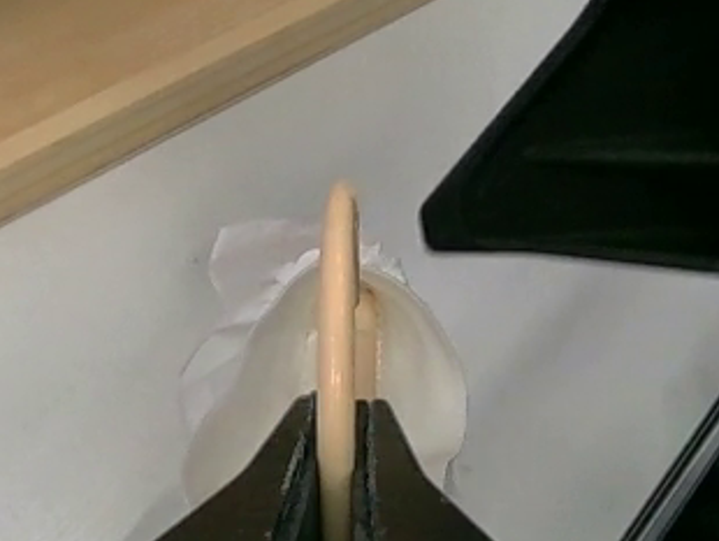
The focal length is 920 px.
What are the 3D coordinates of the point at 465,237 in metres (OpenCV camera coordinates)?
(0.025, -0.008, 0.220)

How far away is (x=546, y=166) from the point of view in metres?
0.21

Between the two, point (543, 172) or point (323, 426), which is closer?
point (323, 426)

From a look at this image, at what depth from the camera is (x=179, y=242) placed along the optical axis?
0.54m

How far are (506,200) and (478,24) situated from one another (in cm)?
48.7

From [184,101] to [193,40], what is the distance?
2.86 inches

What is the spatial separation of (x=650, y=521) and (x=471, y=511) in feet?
0.36

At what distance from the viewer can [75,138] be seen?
50.7 cm

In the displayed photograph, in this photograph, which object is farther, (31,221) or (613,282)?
(613,282)

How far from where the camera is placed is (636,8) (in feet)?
0.60

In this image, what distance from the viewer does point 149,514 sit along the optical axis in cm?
46.6

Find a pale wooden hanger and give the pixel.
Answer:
(335, 270)

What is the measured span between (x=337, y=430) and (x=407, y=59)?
0.55 meters

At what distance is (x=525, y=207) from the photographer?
21.1cm

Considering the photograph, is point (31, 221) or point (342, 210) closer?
point (342, 210)

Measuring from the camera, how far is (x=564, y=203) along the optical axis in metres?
0.21

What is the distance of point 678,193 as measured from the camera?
19.5cm

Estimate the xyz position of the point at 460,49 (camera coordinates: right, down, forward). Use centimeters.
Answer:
(7.2, -15.6, 65.4)
